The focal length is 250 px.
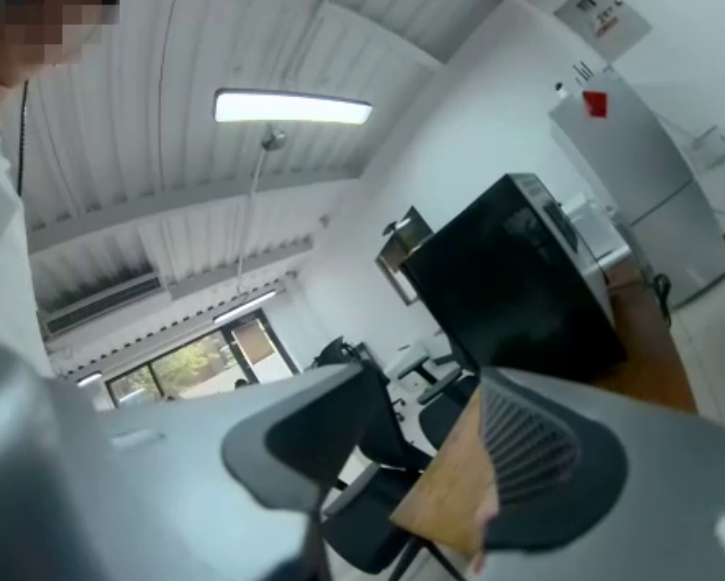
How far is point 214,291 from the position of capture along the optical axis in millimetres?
3930

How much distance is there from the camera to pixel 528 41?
3.370 ft

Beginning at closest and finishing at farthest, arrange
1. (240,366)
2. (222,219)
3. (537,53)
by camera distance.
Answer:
(537,53) < (222,219) < (240,366)

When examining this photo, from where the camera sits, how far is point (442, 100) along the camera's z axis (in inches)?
72.37

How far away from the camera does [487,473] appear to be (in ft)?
1.36

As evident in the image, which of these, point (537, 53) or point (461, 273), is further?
point (537, 53)

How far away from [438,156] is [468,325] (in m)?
2.13

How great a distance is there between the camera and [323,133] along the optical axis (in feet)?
7.34

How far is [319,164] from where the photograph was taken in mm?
2697

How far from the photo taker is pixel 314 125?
6.806 feet

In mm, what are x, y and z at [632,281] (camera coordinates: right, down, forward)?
(825, 6, 488)

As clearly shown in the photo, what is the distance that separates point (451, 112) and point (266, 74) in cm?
161.1

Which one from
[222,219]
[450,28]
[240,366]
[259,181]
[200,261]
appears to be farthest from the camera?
[240,366]

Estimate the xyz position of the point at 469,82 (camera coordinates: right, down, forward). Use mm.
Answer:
(865, -1818, 1559)

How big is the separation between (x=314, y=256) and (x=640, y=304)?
4.65 meters

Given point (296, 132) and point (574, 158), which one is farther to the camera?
point (296, 132)

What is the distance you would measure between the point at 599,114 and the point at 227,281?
4.48 m

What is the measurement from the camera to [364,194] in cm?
312.3

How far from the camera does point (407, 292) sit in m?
3.06

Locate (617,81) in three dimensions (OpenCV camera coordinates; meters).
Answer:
(1.317, -1.105, 0.570)

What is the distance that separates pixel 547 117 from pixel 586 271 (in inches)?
69.38

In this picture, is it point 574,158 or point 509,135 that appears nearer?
point 574,158

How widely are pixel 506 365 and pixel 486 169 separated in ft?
6.26
